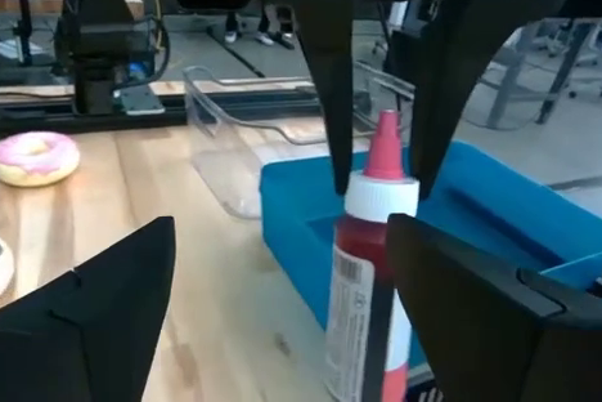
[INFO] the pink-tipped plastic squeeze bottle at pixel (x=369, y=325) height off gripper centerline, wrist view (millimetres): down 54
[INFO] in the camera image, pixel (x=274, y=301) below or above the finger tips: below
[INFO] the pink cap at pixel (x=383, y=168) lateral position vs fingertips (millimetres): right 38
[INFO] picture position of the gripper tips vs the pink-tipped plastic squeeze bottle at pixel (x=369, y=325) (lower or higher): higher
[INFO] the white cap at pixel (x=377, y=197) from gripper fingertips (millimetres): 55
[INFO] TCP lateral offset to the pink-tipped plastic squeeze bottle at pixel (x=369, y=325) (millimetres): right 33
